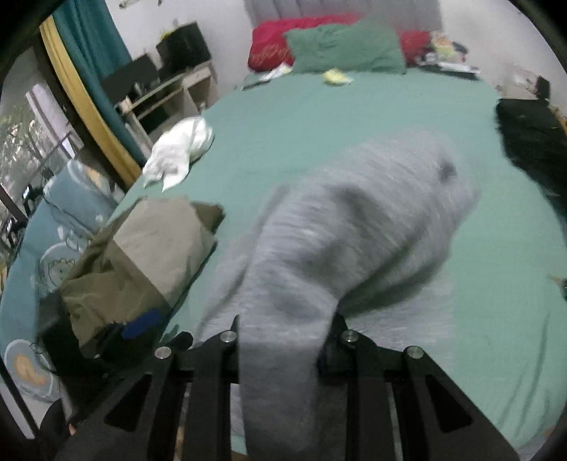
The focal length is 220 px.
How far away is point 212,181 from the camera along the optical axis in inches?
18.41

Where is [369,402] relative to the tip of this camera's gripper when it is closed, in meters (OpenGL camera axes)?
(0.022, -0.009, 0.085)

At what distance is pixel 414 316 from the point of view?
185mm

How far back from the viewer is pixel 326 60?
0.805 m

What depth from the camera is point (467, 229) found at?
0.782 ft

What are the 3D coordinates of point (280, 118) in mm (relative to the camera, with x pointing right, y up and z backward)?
(-15, 359, -575)

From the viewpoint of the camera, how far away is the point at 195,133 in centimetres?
50.7

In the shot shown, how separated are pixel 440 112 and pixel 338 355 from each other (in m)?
0.696

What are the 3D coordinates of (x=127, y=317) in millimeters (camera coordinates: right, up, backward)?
(-212, -106, -216)

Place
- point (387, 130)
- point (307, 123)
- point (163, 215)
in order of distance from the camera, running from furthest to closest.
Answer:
point (307, 123)
point (387, 130)
point (163, 215)

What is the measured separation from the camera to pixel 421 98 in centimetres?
49.1

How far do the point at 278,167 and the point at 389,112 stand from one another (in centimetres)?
35.9

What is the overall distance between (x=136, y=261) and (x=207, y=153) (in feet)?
1.352

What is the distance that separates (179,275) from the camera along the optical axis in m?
0.272

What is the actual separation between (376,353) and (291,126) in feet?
1.877

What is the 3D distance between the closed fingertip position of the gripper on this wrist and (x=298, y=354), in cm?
5.5

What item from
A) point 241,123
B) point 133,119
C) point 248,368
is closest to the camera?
point 248,368

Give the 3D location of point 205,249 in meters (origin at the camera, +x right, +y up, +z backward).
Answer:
(-0.120, -0.017, -0.305)

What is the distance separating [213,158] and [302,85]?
546 mm

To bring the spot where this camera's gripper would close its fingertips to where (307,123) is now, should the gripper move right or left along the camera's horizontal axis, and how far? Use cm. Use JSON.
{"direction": "right", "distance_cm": 5.7}

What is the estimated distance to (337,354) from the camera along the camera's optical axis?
0.071 m

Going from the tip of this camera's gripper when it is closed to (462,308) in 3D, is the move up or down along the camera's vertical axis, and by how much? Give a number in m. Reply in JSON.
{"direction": "down", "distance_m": 0.050}

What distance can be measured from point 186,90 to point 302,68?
0.997 metres

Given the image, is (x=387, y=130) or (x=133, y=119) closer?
(x=387, y=130)

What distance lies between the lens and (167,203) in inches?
12.62

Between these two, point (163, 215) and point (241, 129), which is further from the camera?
point (241, 129)

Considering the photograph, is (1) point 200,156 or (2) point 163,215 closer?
(2) point 163,215
